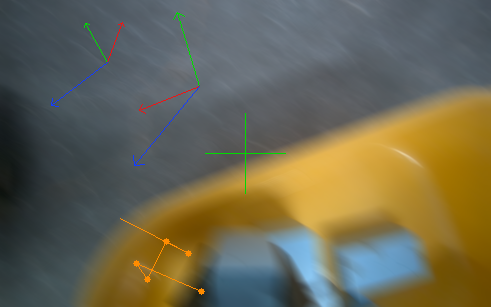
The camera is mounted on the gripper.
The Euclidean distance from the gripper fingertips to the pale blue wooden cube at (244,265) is 25 millimetres.
